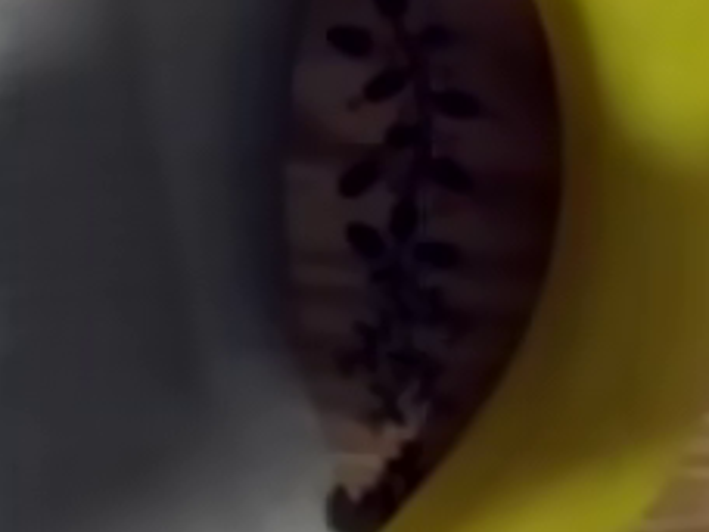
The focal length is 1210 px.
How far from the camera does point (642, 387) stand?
0.556 feet

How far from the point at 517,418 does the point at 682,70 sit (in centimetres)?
5.7

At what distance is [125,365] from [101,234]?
2.4cm

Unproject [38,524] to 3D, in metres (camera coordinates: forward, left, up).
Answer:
(0.220, 0.061, -0.048)

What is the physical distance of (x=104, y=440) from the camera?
21.6 cm

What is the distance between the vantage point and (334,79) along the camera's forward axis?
7.48 inches

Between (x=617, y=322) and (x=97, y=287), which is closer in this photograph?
(x=617, y=322)

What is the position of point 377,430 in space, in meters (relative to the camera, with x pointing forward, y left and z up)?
(0.206, -0.004, -0.028)

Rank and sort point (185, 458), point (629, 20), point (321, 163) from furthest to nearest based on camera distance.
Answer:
point (185, 458), point (321, 163), point (629, 20)

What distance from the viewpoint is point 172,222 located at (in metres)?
0.20

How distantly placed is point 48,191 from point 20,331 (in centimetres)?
2.6

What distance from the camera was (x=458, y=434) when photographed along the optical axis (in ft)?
0.68

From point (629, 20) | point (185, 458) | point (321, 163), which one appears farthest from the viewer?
point (185, 458)

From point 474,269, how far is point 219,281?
4.4 centimetres

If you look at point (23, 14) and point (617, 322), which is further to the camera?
point (23, 14)

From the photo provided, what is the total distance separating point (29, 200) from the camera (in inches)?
7.99

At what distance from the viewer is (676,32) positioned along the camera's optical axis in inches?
6.42

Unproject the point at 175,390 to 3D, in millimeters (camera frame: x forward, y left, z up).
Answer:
(213, 32, -22)

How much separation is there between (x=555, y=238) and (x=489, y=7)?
0.04 m

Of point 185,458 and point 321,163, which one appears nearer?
point 321,163

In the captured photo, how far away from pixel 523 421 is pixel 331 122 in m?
0.06

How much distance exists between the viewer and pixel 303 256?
197 mm

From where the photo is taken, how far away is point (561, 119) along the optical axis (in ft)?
0.64
